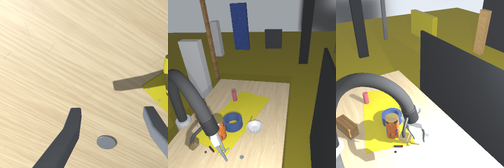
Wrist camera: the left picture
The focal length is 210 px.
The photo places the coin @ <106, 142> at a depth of twenty-one centimetres.
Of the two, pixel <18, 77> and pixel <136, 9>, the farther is pixel <18, 77>.
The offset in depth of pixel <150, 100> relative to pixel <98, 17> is three centimetres.
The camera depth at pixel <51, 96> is nineteen centimetres.
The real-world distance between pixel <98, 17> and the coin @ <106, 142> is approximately thirteen centimetres.
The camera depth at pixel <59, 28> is fifteen centimetres.
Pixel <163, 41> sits fourteen centimetres from the camera.
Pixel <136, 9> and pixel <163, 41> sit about three centimetres from each other.
